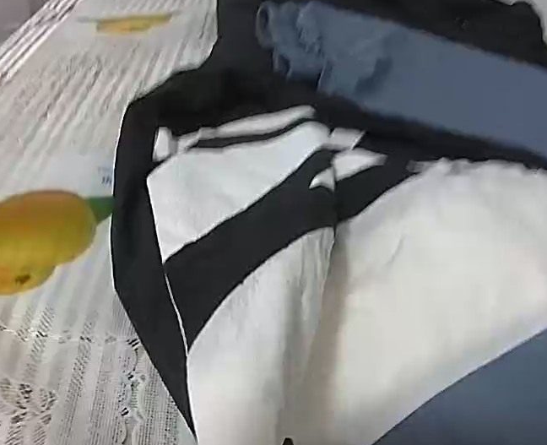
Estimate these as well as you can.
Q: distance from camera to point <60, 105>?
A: approximately 27.7 cm
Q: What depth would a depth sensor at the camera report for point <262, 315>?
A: approximately 14.0 cm
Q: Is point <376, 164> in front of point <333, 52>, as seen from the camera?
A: yep
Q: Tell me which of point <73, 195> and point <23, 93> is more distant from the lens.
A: point <23, 93>
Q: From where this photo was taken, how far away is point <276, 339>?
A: approximately 13.2 cm
